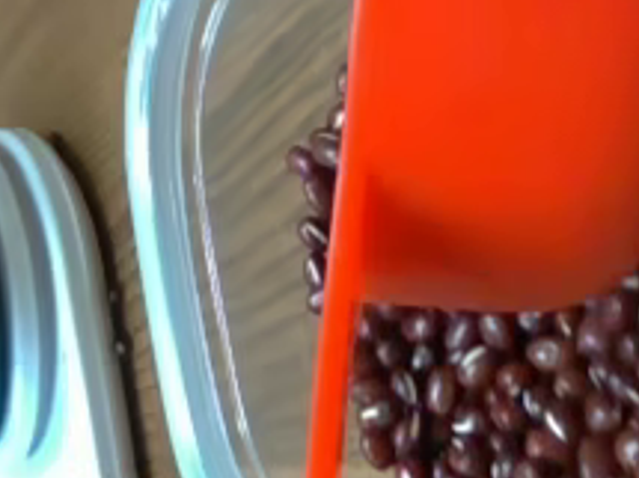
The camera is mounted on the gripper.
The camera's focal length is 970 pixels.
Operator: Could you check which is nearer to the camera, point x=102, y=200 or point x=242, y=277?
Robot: Point x=242, y=277
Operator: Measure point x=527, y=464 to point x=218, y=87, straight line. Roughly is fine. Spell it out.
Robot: Nineteen centimetres
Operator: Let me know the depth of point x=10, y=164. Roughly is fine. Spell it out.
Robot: Thirty-eight centimetres
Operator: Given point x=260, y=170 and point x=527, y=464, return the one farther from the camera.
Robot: Point x=260, y=170
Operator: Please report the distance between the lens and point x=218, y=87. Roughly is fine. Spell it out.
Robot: Thirty centimetres
